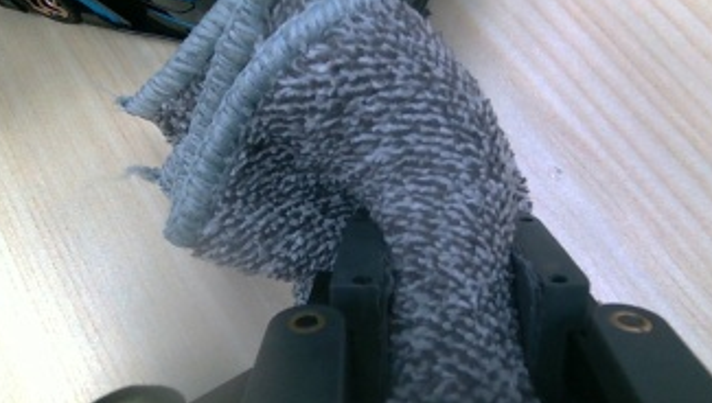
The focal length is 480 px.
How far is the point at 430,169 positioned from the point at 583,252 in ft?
0.211

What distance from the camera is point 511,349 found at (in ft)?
0.211

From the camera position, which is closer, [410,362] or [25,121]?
[410,362]

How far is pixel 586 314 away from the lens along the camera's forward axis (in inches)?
2.53

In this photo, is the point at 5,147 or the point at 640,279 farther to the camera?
the point at 5,147

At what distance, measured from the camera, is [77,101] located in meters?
0.149

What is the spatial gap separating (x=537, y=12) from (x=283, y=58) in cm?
9.5

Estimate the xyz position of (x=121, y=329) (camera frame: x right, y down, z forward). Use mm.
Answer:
(-60, 33, 127)

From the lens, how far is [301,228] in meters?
0.079

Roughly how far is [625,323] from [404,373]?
0.032 metres

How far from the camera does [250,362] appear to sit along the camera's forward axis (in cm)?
11.9

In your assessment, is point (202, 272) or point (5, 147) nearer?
point (202, 272)

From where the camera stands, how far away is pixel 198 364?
121 millimetres

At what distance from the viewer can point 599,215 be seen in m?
0.114

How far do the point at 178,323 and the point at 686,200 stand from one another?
0.132 m

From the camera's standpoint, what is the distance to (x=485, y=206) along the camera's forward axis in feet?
0.229

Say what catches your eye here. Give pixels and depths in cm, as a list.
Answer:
- grey cloth (373, 143): 7.1 cm

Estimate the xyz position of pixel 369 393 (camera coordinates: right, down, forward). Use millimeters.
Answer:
(2, 26, 64)
